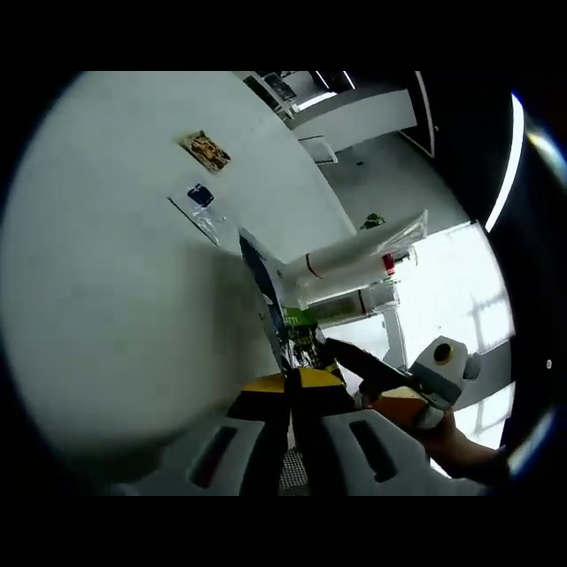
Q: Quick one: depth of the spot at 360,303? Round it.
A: 0.2 m
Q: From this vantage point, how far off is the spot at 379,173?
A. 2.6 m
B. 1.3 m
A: A
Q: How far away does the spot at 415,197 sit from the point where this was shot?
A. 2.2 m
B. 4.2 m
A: A
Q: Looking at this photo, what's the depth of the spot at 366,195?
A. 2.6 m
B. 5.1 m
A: A
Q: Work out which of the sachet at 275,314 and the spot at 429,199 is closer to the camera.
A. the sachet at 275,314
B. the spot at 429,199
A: A
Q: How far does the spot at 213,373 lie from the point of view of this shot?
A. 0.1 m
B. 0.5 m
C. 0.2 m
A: A
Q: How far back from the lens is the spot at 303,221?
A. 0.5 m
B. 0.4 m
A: B
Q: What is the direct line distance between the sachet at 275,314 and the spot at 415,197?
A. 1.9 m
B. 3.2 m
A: B
